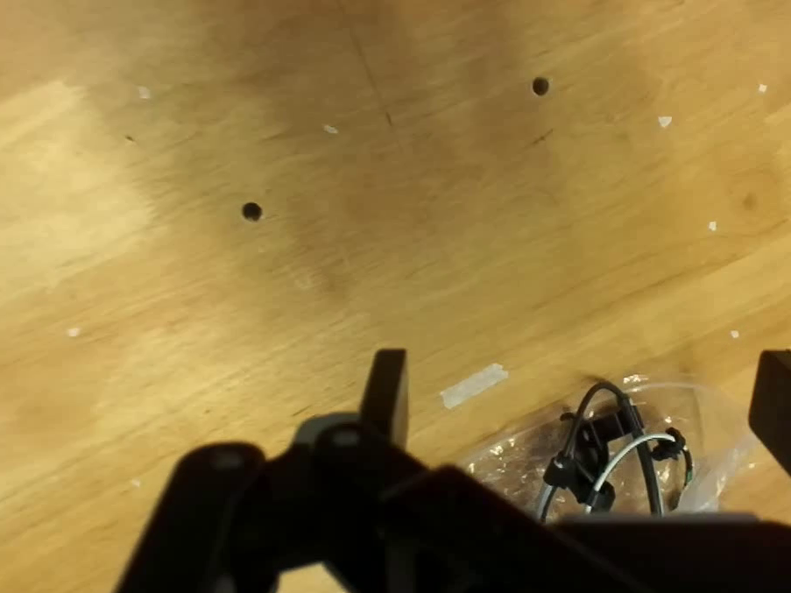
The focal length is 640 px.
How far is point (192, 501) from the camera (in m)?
0.10
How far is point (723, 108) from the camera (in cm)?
37.7
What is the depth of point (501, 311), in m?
0.38
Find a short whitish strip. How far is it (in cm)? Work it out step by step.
Location: (474, 385)
Opposite edges: (443, 402), (503, 369)
Span in the image = √((503 - 443)² + (402 - 369)²) = 68 px
True span ≈ 4.2 cm
Depth = focal length × true span / span in the image = 640 × 4.2 / 68 = 39.5 cm
